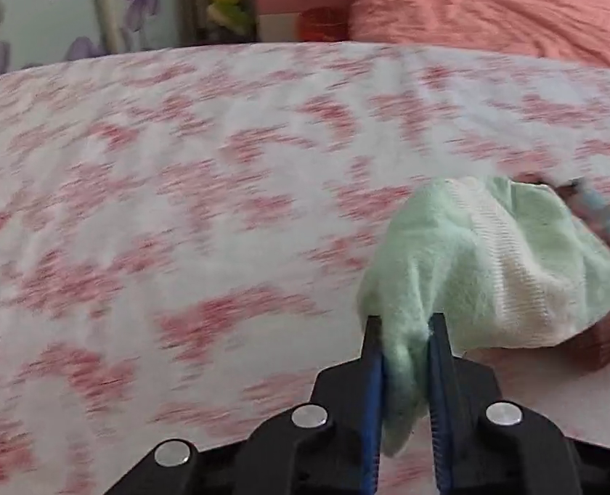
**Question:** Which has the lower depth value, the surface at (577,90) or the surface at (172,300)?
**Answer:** the surface at (172,300)

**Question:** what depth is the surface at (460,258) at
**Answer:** 0.131 metres

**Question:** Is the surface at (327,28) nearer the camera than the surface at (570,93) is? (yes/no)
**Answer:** no

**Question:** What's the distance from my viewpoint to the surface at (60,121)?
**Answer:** 0.332 metres

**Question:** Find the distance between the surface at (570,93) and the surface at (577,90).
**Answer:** 0.013 metres

